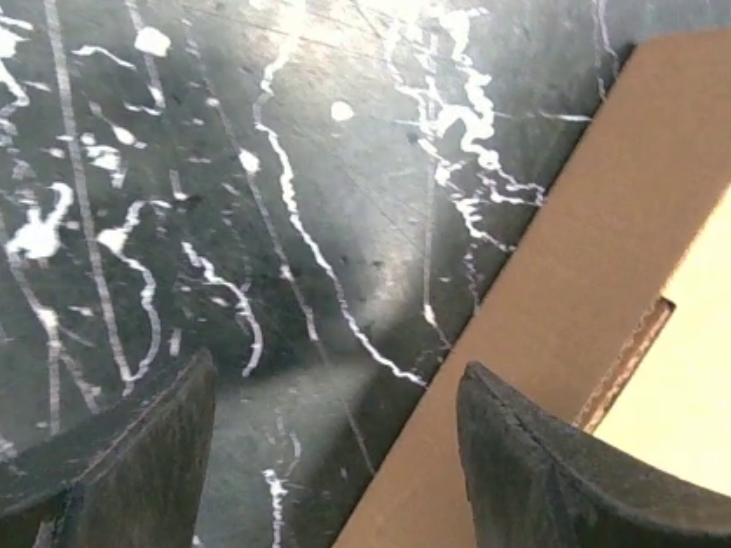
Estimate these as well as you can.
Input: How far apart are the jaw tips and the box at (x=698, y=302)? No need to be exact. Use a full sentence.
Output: The distance from the fingertips to the box is 76 millimeters.
